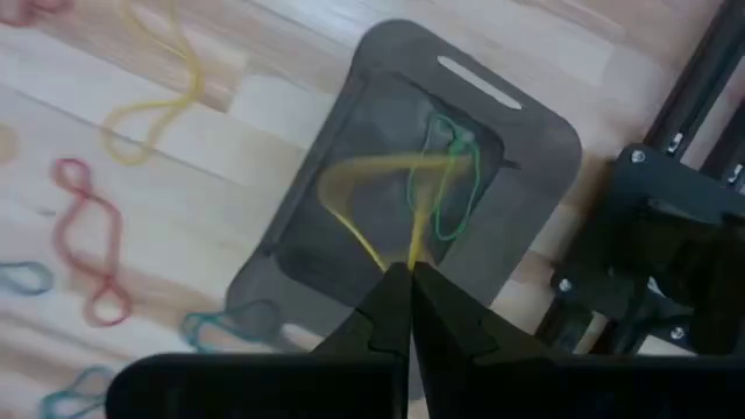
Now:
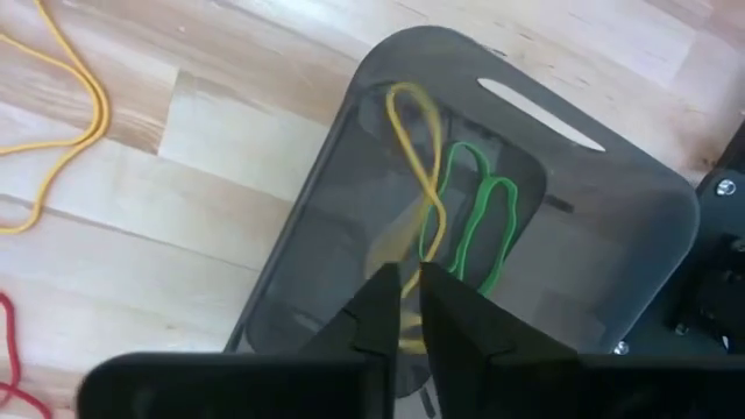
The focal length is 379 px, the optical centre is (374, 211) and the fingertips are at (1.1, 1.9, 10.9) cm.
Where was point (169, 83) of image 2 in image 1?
[241, 66]
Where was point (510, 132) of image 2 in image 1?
[473, 109]
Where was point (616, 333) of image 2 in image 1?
[560, 273]
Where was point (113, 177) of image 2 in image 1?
[197, 129]
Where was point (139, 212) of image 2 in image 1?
[209, 155]
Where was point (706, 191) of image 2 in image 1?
[623, 159]
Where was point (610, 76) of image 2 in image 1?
[551, 74]
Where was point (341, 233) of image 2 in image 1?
[350, 182]
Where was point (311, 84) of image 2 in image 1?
[335, 72]
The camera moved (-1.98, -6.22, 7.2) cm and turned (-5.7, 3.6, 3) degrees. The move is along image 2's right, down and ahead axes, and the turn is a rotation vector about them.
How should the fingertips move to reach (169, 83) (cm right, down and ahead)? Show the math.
Match in image 1: (241, 66)
Lens distortion: small
Corrected for the turn = (241, 66) rotated by (5.7, -3.6, -3) degrees = (198, 25)
Disparity in y = 25 - 83 = -58 px
Pixels from centre = 25 - 211 = -186 px
Depth = (focal length * move down - pixels from centre * move ahead) / disparity = (379 * (-6.22) - (-186) * 7.2) / (-58) = (-2357.38 - (-1339.2)) / (-58) = -1018.18 / (-58) = 17.6 cm
Right of the camera: about -9.6 cm
Down from the camera: about -6.1 cm
From the fingertips = (right, down, depth) - fingertips = (-9.6, -6.1, 17.6) - (1.1, 1.9, 10.9) = (-10.7, -8.0, 6.7) cm
Between the fingers? no
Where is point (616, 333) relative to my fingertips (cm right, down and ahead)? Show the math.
Match in image 1: (560, 273)
Lens distortion: small
Corrected for the turn = (560, 273) rotated by (5.7, -3.6, -3) degrees = (532, 225)
Disparity in y = 225 - 333 = -108 px
Pixels from centre = 225 - 211 = 14 px
Depth = (focal length * move down - pixels from centre * move ahead) / disparity = (379 * (-6.22) - 14 * 7.2) / (-108) = (-2357.38 - 100.8) / (-108) = -2458.18 / (-108) = 22.8 cm
Right of the camera: about 14.7 cm
Down from the camera: about 7.4 cm
From the fingertips = (right, down, depth) - fingertips = (14.7, 7.4, 22.8) - (1.1, 1.9, 10.9) = (13.6, 5.5, 11.9) cm
Between the fingers? no
